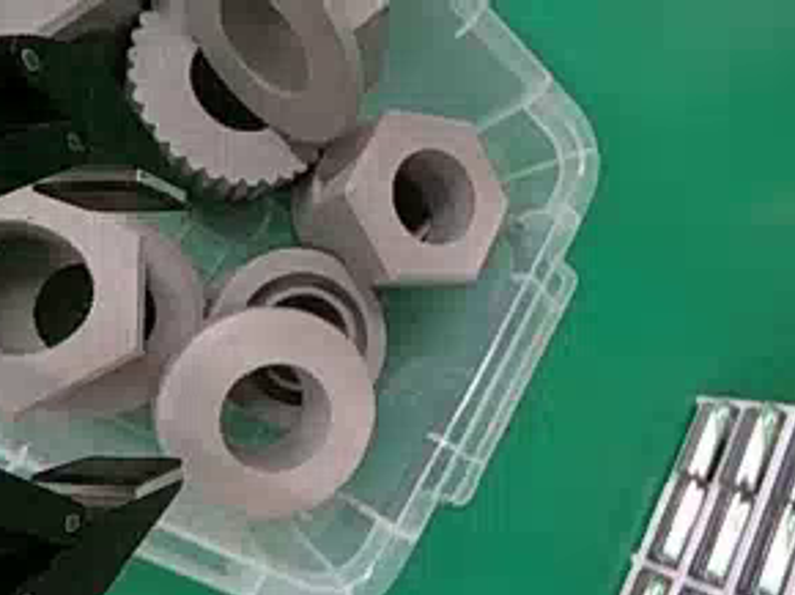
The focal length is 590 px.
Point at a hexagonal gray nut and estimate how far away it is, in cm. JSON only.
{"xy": [387, 204], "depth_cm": 29.7}
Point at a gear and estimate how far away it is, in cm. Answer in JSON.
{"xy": [234, 157], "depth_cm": 30.7}
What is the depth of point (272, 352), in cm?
26.6
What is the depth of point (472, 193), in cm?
32.5
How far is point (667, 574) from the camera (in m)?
0.49
